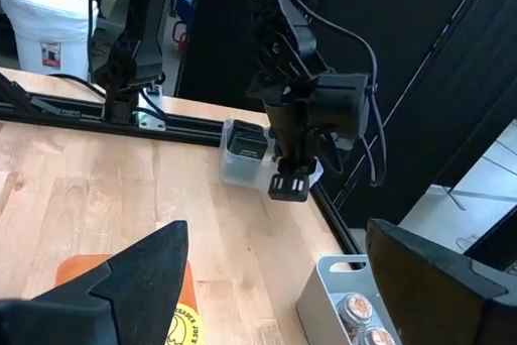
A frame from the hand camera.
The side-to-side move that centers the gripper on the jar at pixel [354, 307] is one hundred seventeen millimetres right.
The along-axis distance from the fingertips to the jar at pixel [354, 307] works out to two hundred ten millimetres.
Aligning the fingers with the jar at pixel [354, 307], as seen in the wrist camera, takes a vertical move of two hundred twenty-two millimetres down.
